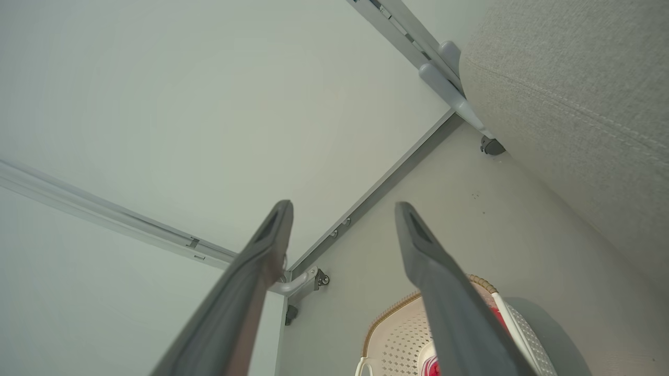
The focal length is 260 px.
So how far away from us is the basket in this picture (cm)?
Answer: ~56 cm
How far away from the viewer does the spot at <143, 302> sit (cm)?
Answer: ~78 cm
